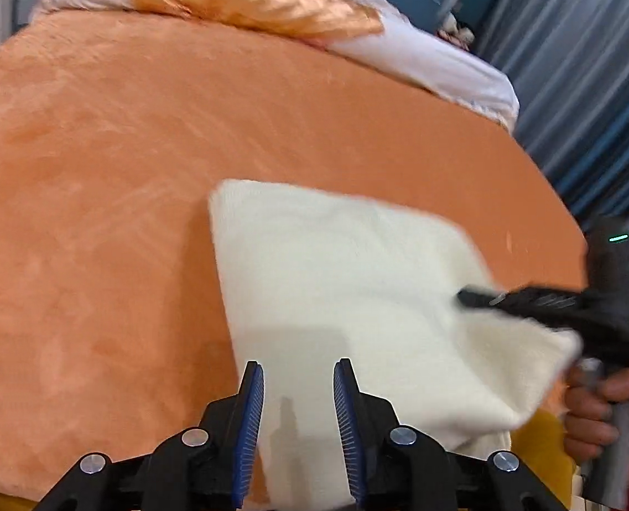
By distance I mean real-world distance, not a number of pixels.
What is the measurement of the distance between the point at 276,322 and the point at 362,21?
919 millimetres

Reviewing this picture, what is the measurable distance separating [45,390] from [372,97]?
804 mm

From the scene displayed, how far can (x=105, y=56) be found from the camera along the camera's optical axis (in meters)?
0.47

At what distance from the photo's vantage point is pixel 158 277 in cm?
26.8

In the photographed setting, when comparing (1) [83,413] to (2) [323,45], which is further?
(2) [323,45]

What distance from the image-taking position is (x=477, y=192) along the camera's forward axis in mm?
643

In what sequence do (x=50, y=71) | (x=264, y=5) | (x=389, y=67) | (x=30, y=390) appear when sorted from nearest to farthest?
(x=30, y=390), (x=50, y=71), (x=264, y=5), (x=389, y=67)

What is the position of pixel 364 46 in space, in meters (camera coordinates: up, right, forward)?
(0.599, 0.148, 0.828)

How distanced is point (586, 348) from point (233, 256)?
272mm

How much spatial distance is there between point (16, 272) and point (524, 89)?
210.6cm

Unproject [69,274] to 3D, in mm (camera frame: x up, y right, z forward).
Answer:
(-11, -208, 235)

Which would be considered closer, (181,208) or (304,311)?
(304,311)

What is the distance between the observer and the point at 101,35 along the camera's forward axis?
1.756 feet

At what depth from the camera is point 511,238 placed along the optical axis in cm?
58.3

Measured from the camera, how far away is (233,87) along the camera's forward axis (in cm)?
52.4

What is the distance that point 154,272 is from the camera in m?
0.27

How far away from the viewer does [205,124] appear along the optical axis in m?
0.43

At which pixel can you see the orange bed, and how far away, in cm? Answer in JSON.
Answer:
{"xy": [49, 193], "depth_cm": 27.1}
